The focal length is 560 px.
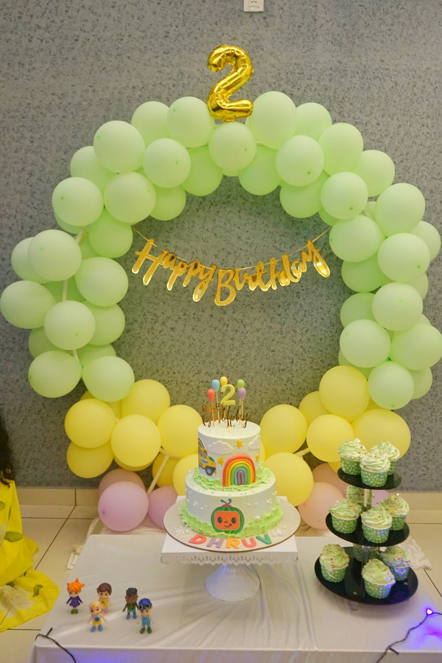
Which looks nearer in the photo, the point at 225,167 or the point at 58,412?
the point at 225,167

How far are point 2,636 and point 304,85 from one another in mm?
2839

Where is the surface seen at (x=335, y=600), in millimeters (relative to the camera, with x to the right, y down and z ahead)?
(397, 933, 1937)

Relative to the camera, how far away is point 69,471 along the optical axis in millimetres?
3131

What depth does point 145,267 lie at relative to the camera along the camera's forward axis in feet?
9.80

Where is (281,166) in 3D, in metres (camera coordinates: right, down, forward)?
(0.27, -0.74, 2.50)

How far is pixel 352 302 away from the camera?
2.78m

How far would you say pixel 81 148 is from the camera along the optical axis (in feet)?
8.91

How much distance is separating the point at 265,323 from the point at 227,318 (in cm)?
21

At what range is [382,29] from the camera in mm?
2848

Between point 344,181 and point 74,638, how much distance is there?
6.68 ft

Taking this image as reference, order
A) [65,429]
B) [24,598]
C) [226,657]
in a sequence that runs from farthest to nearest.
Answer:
[65,429] → [24,598] → [226,657]

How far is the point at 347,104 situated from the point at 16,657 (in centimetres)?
287

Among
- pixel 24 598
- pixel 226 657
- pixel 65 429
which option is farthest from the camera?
pixel 65 429

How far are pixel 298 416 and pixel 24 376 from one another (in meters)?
1.51

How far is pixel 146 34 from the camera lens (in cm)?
285

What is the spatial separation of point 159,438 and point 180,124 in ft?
4.72

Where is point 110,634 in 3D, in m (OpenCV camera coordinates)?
(-0.35, 0.97, 1.79)

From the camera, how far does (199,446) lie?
81.3 inches

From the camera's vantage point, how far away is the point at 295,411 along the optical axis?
2777 millimetres

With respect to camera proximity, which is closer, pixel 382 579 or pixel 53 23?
pixel 382 579

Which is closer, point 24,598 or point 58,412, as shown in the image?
point 24,598

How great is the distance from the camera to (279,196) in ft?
9.60
